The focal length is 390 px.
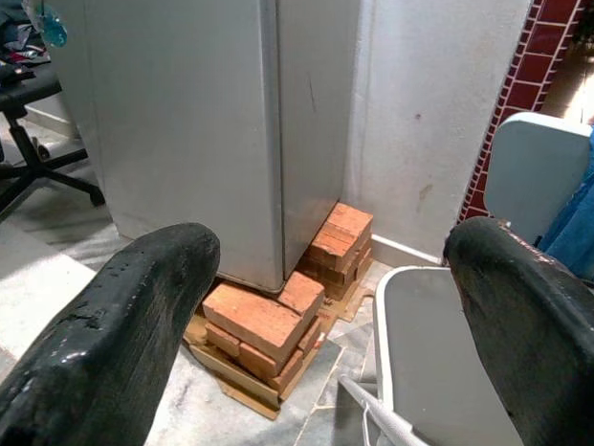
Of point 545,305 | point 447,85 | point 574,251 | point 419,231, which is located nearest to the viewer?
point 545,305

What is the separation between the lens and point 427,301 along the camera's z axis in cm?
57.1

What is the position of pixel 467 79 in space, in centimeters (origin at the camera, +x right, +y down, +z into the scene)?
(35.2, -29.6, 78.5)

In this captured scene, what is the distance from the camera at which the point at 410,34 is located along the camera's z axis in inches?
31.28

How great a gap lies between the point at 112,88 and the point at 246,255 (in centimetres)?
39.1

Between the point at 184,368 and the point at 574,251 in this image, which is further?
the point at 184,368

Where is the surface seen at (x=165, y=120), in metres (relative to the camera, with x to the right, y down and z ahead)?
(-0.223, -0.175, 0.650)

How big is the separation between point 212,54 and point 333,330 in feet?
2.400

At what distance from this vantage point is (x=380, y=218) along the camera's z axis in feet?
3.653

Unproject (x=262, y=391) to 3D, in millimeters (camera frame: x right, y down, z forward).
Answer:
(-75, 369, 837)

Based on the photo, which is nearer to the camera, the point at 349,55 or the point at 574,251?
the point at 574,251

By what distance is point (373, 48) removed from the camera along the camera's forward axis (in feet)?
2.795

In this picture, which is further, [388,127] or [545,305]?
[388,127]

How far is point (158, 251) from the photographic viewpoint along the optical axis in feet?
0.243

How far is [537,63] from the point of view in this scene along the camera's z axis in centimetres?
68.4

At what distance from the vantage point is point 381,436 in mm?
387

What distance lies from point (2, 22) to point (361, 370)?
1.401m

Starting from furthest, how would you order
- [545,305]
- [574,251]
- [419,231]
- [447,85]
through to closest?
[419,231] → [447,85] → [574,251] → [545,305]

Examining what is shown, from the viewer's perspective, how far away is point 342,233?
3.295 feet

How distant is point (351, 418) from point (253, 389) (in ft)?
0.732

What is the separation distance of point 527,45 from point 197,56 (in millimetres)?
574

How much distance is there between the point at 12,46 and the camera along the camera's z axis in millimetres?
1140

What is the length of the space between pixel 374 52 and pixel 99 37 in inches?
21.98
